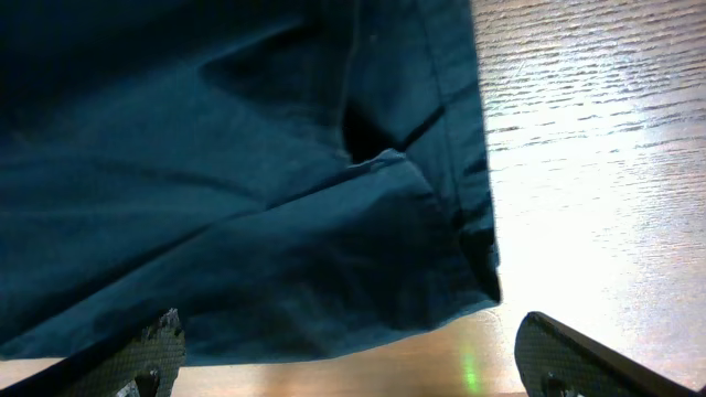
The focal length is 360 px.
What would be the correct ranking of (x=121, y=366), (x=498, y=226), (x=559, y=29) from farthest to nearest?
(x=498, y=226)
(x=559, y=29)
(x=121, y=366)

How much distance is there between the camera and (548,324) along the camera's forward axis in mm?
82

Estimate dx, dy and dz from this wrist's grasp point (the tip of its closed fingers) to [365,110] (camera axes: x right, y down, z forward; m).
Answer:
(0.006, -0.068, 0.044)

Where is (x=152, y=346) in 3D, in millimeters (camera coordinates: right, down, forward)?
(-44, 34, 80)

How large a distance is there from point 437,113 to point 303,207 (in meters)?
0.076

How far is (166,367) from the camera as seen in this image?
0.086 metres

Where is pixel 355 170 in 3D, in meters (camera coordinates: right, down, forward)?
(0.003, -0.012, 0.157)

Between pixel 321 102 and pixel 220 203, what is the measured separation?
0.074m

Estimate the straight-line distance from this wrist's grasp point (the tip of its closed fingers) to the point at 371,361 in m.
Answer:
0.222

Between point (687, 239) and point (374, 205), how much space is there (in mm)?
168

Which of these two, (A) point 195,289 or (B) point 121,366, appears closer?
(B) point 121,366

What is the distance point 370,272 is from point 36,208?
0.173 meters

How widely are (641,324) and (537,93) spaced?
8.43 inches

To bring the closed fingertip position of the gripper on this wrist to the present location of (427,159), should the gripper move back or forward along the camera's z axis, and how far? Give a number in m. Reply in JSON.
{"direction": "forward", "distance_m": 0.059}

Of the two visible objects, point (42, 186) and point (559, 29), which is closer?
point (559, 29)

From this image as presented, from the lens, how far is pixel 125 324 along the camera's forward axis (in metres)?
0.235

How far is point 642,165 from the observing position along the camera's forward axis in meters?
0.156

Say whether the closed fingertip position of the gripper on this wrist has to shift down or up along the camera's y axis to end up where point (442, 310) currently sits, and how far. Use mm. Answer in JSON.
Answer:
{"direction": "down", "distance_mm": 36}

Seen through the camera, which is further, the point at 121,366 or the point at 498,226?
the point at 498,226

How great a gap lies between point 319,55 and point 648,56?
116 millimetres

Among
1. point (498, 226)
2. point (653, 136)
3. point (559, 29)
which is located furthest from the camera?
point (498, 226)

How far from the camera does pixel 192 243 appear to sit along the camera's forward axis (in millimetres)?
191

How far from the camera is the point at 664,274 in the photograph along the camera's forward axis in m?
0.207

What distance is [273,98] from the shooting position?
136mm

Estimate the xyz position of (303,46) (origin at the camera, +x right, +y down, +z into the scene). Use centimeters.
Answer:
(-1.6, -5.2, 12.4)

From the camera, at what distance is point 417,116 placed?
0.462 ft

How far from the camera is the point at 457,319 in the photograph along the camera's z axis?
0.806 ft
